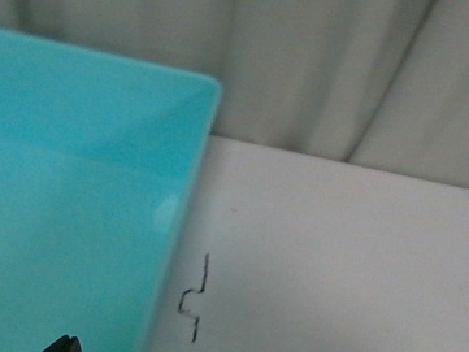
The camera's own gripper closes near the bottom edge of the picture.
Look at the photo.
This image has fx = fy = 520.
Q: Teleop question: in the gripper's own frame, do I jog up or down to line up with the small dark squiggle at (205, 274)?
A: You'd move down.
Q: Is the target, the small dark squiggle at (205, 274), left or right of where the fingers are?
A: Confirmed: left.
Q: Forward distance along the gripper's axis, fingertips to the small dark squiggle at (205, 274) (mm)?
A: I'd say 233 millimetres.
